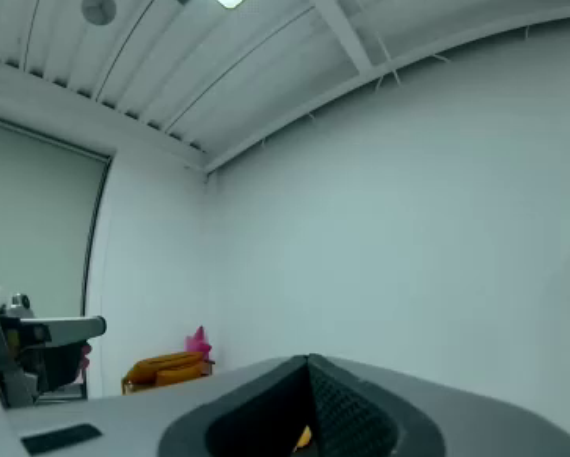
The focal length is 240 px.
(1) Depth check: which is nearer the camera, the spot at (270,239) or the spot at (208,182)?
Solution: spot at (270,239)
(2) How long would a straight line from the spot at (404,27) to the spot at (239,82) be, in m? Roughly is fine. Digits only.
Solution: 1.2
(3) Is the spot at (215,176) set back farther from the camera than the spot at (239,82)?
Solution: Yes
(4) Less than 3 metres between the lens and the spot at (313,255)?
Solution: Yes
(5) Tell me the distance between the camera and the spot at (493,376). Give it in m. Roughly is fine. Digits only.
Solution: 0.7
